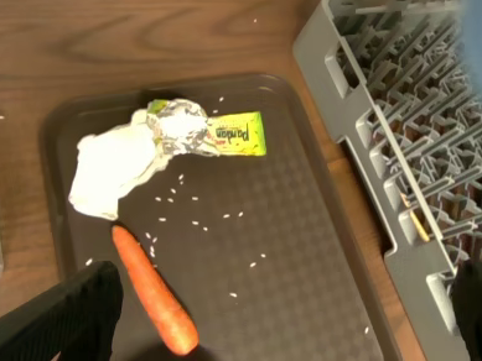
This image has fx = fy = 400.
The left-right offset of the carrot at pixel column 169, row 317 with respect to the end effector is 10.9 cm to the left.
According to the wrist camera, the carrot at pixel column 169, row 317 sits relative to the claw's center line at 23.3 cm down.
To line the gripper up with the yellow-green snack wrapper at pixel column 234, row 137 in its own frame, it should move 6.5 cm to the left and 13.9 cm down.
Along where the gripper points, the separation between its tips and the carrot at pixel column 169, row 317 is 18.4 cm.
